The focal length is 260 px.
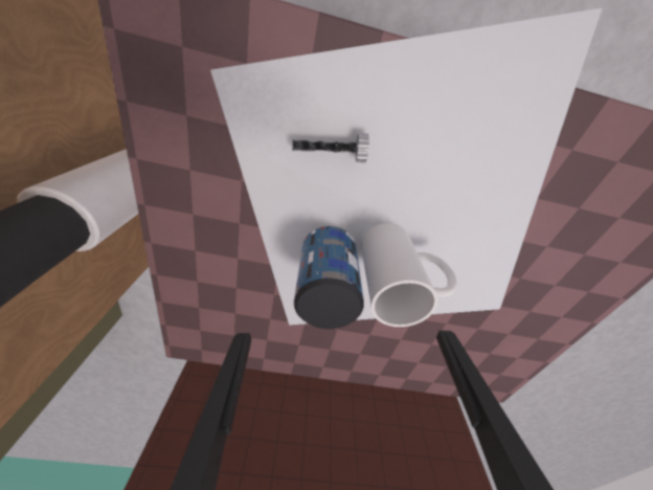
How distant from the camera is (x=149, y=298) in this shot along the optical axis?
167.2 centimetres

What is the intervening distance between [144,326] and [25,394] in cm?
163.7

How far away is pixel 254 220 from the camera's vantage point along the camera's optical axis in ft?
1.121

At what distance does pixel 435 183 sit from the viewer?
1.021 feet

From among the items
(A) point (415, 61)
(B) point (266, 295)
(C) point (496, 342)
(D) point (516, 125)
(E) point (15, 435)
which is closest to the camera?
(A) point (415, 61)

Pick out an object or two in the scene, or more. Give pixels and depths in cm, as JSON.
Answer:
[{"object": "mug", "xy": [397, 267], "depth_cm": 26.7}, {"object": "bolt", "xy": [343, 147], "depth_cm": 27.2}, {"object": "can", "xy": [329, 280], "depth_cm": 25.5}]

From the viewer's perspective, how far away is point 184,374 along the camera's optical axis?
2.115 feet

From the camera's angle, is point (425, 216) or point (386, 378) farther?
point (386, 378)

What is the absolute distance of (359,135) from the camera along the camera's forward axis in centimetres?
26.3

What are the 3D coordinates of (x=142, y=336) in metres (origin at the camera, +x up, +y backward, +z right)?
(-0.653, -1.884, -1.317)

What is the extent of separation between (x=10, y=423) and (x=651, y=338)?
3.673 metres

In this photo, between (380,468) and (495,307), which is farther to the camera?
(380,468)

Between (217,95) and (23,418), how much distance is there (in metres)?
1.793

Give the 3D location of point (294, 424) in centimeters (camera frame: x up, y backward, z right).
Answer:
(-41.4, -60.9, -7.5)

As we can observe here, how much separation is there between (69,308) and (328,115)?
1.837 feet

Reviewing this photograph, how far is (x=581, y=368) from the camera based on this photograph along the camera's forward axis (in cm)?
204.3

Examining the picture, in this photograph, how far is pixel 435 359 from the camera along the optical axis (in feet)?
1.664

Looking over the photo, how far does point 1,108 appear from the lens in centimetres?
31.4
